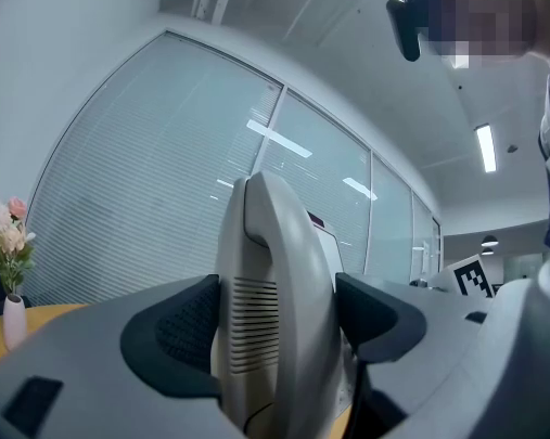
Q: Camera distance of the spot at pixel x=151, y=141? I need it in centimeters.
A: 66.5
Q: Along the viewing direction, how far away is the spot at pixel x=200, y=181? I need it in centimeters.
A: 77.6
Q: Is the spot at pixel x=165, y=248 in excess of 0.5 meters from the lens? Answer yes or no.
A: Yes
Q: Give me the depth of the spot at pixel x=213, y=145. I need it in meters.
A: 0.813
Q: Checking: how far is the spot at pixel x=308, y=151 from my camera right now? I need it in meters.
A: 1.113
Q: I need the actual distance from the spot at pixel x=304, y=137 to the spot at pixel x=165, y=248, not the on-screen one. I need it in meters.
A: 1.132
